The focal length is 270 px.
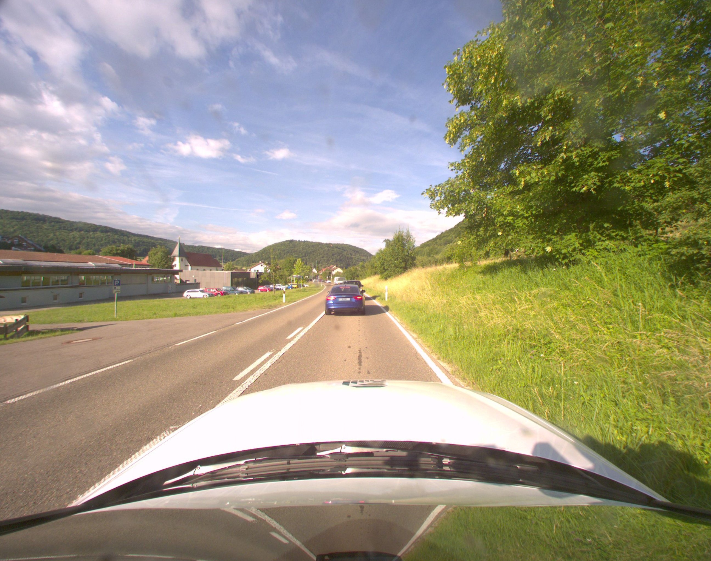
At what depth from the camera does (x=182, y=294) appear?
5461 centimetres

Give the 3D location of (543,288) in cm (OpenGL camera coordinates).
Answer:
(462, -23, -672)

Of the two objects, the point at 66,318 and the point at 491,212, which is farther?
the point at 66,318

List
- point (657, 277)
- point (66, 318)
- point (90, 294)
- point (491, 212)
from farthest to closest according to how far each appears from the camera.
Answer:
point (90, 294)
point (66, 318)
point (491, 212)
point (657, 277)

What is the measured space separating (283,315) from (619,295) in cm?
1121

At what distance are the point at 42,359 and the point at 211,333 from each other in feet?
11.1

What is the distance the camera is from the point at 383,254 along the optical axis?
48521mm

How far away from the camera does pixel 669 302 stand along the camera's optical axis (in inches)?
174

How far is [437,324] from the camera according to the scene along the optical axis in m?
7.47

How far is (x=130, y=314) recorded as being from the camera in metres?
20.3

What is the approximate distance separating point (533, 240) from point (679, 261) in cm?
345

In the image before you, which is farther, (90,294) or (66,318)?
(90,294)

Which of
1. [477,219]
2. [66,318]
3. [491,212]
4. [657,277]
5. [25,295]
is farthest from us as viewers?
[25,295]

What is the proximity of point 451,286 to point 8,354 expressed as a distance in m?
17.7

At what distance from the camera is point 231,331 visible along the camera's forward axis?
8186 mm

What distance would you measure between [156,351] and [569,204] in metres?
13.3

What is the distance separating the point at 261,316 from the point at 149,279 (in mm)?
52256

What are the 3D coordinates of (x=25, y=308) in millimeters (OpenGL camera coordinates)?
(-38746, -3317, -30789)

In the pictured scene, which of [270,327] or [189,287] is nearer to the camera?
[270,327]

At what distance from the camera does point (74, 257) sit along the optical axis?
189 feet

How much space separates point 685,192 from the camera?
4.54 metres

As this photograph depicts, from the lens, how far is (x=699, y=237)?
4.12 metres

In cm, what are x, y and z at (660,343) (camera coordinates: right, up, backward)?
(452, -96, -401)
